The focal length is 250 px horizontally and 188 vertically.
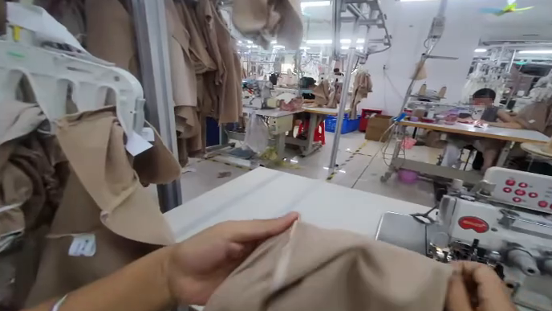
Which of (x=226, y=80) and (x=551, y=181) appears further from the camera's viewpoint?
(x=226, y=80)

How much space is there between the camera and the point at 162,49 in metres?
0.655

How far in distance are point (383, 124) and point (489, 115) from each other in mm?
1788

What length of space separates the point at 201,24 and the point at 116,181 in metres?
0.835

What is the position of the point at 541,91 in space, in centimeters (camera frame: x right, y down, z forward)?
(231.6, -73.1, 186.7)

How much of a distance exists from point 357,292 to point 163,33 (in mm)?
785

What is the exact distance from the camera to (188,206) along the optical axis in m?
0.698

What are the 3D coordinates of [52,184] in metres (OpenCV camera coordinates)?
(-0.315, 0.051, 0.406)

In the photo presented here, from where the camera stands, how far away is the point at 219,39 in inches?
34.86

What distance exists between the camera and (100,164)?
1.069ft

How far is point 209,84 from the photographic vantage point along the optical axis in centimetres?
99.8

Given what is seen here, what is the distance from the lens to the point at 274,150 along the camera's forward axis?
267.8 centimetres

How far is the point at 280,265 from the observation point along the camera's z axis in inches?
6.83

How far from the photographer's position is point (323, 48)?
5438mm

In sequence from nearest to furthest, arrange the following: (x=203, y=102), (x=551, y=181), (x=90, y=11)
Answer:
(x=551, y=181) < (x=90, y=11) < (x=203, y=102)

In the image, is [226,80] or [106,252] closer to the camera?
[106,252]

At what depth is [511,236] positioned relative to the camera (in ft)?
1.002

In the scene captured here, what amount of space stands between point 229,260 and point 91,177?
21.0cm

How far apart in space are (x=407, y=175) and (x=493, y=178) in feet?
8.296

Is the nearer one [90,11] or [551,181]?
[551,181]

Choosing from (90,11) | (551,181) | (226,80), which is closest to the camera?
(551,181)

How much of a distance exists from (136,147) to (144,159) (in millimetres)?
73

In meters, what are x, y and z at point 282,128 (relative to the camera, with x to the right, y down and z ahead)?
(0.063, -0.343, 2.323)
